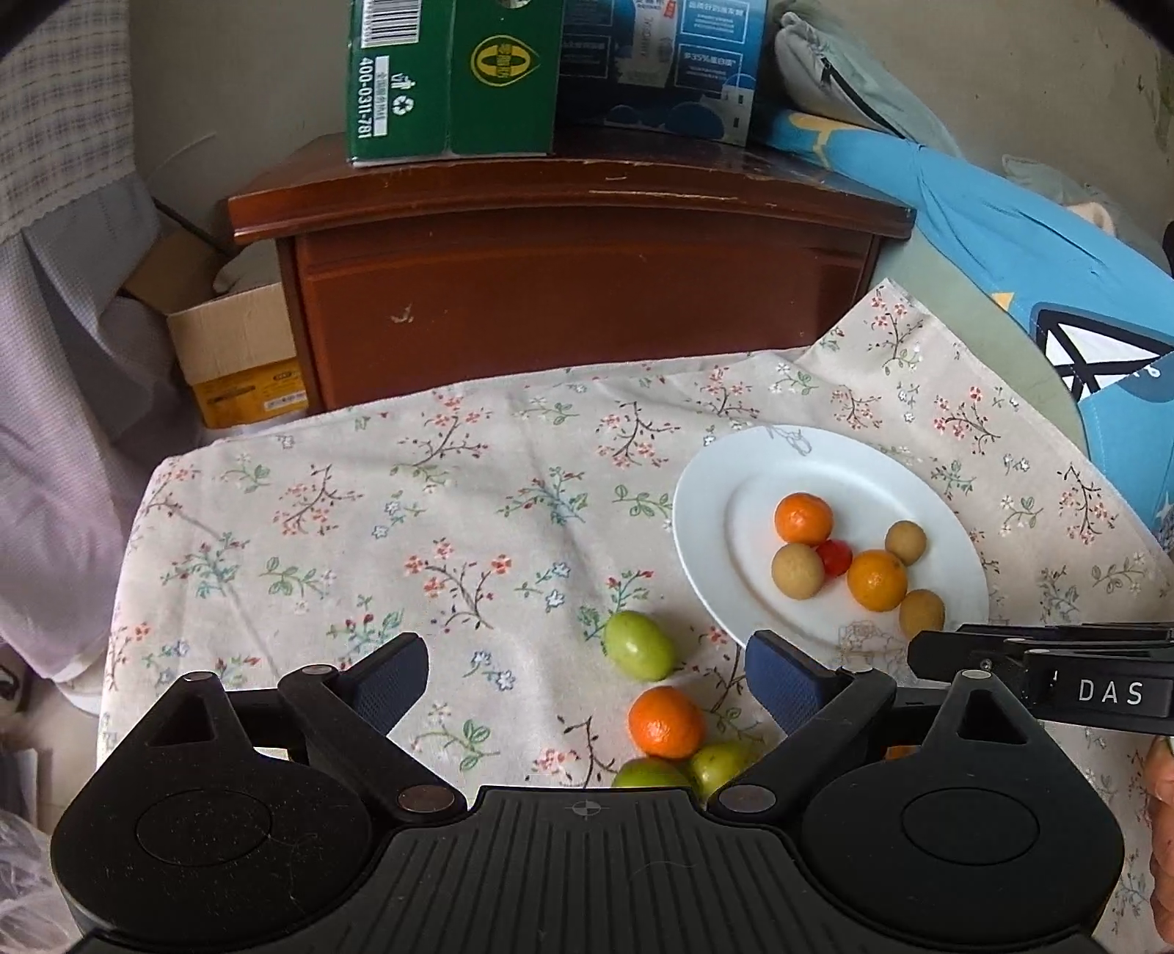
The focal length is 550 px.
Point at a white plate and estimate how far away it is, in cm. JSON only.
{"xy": [704, 528], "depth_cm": 29.0}
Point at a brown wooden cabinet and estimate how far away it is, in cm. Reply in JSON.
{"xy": [571, 293], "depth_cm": 34.4}
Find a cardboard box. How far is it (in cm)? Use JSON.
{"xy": [234, 353], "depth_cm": 39.3}
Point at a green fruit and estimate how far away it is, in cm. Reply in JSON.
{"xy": [640, 645], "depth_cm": 22.6}
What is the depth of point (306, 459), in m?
0.32
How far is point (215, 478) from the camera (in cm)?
29.3
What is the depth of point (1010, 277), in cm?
28.1
